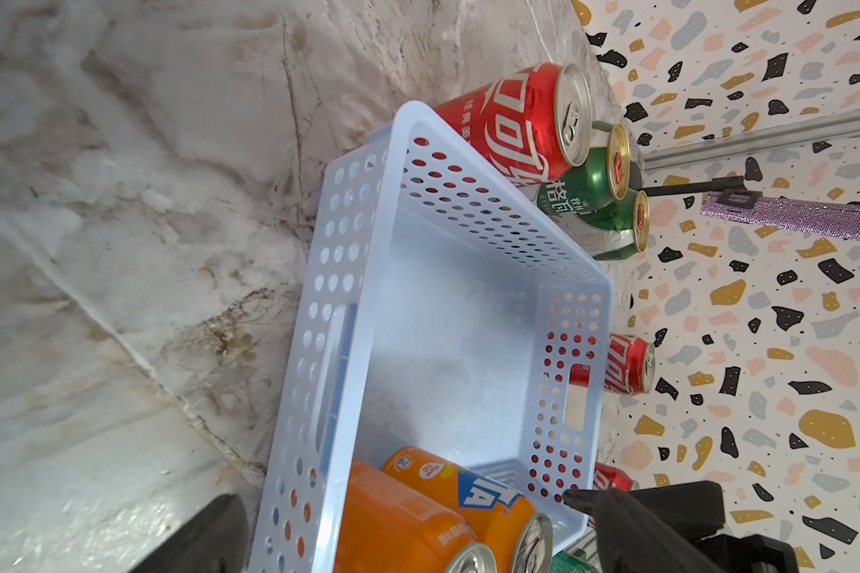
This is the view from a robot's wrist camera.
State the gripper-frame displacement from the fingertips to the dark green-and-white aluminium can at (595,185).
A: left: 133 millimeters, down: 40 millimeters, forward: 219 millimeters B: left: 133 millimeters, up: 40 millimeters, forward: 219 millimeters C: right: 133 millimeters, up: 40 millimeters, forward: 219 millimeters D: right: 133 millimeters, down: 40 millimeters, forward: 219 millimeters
C: right: 133 millimeters, up: 40 millimeters, forward: 219 millimeters
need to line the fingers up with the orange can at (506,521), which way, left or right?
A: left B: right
B: right
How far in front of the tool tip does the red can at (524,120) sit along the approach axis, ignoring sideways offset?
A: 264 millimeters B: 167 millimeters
B: 167 millimeters
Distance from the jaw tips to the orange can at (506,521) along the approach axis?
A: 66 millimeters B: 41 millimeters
A: 66 millimeters
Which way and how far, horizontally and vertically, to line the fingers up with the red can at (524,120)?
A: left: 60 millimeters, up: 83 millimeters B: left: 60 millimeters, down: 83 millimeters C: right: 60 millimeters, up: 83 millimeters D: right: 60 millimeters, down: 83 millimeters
C: right: 60 millimeters, up: 83 millimeters
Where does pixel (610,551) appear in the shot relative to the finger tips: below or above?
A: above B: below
B: below
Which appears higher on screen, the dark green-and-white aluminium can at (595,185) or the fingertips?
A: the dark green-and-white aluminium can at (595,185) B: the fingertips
A: the dark green-and-white aluminium can at (595,185)
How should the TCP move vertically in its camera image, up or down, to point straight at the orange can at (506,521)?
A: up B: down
B: down
